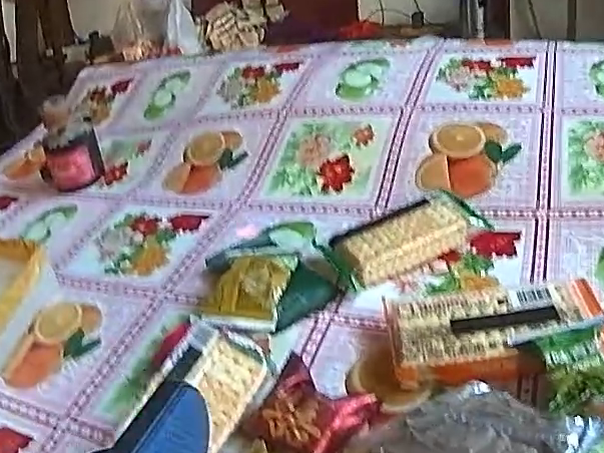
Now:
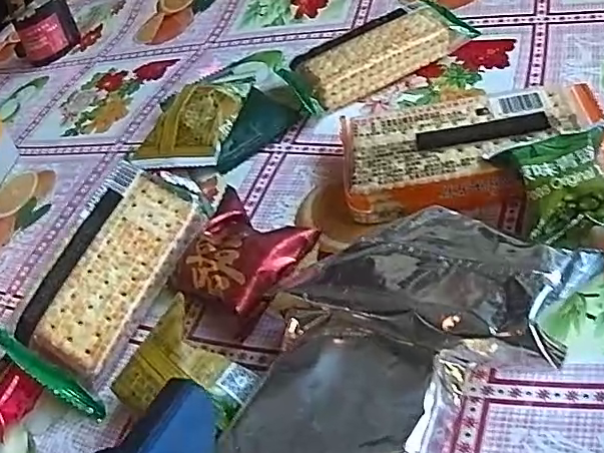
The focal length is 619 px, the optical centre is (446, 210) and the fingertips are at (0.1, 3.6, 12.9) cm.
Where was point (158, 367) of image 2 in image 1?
out of view
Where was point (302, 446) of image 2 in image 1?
out of view
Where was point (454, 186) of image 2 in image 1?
[483, 364]
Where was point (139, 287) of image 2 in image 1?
[221, 432]
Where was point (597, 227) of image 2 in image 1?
[597, 399]
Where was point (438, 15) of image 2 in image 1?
[457, 207]
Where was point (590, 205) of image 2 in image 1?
[594, 384]
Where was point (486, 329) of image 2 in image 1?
out of view
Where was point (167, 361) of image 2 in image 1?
out of view
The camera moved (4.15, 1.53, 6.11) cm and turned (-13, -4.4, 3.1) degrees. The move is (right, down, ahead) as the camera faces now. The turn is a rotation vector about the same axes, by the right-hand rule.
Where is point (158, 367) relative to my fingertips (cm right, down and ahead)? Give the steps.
Same point in image 1: out of view, so can't triangulate
Depth by eye ~ 18.4 cm
Right of the camera ~ -9.5 cm
Down from the camera ~ 5.2 cm
From the fingertips = (right, down, depth) - fingertips = (-9.5, 5.2, 18.4) - (0.1, 3.6, 12.9) = (-9.6, 1.6, 5.5) cm
Between the fingers? no
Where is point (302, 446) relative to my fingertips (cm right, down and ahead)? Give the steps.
Same point in image 1: out of view, so can't triangulate
Depth by eye ~ 16.3 cm
Right of the camera ~ -4.1 cm
Down from the camera ~ 6.7 cm
From the fingertips = (right, down, depth) - fingertips = (-4.1, 6.7, 16.3) - (0.1, 3.6, 12.9) = (-4.2, 3.1, 3.4) cm
Between the fingers? no
